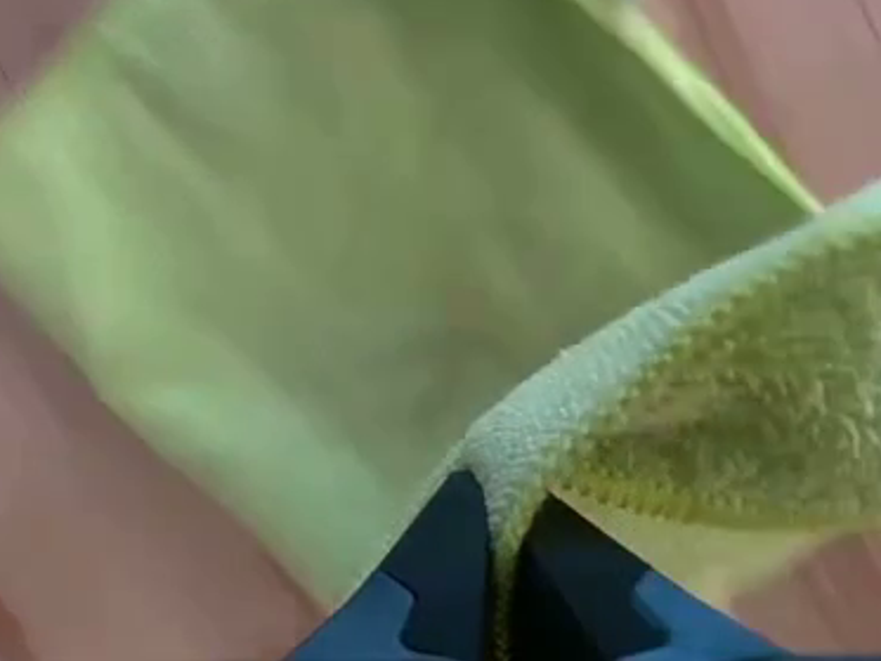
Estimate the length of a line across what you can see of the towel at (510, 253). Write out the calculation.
Real span ≈ 14.7 cm
Opposite edges: (305, 584), (651, 27)
Span in pixels = sqrt((651 - 305)^2 + (584 - 27)^2) = 656 px
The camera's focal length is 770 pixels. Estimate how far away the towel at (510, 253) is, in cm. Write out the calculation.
Depth = focal length * real span / span in pixels = 770 * 14.7 / 656 = 17.3 cm
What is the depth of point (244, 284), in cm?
17.3
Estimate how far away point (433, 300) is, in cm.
17.0
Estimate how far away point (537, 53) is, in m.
0.155
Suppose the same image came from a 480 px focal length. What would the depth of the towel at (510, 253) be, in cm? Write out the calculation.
Depth = focal length * real span / span in pixels = 480 * 14.7 / 656 = 10.8 cm
